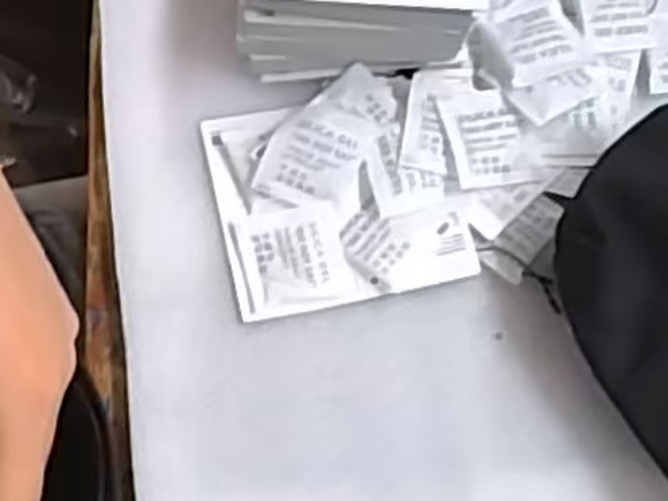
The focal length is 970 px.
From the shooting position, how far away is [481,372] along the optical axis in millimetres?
399

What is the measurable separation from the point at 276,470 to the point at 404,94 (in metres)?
0.171

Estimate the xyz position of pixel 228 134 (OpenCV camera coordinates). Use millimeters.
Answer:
(-45, -49, 413)

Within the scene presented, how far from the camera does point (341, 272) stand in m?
0.400

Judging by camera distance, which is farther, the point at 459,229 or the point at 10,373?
the point at 459,229

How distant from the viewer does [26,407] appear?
0.270 metres

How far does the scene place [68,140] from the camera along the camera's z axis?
2.296ft

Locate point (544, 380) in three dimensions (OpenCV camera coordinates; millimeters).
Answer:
(86, 54, 401)

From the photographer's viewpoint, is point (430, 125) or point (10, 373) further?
point (430, 125)

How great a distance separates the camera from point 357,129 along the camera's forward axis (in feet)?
1.341

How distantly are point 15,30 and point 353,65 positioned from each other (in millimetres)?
312

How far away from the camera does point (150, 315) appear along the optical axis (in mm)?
385

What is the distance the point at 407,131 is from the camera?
41.5 centimetres

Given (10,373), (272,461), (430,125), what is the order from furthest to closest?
1. (430,125)
2. (272,461)
3. (10,373)

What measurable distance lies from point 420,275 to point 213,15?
0.149 m

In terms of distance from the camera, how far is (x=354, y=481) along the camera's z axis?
377 mm

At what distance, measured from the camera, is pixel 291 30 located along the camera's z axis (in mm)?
401

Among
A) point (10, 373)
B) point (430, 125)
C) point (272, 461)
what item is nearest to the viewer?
point (10, 373)

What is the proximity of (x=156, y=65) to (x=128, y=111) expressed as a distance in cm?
2.5

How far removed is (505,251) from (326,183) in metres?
0.080

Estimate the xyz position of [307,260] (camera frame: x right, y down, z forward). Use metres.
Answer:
(-0.011, 0.005, 0.398)

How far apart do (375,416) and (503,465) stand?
5.5 centimetres
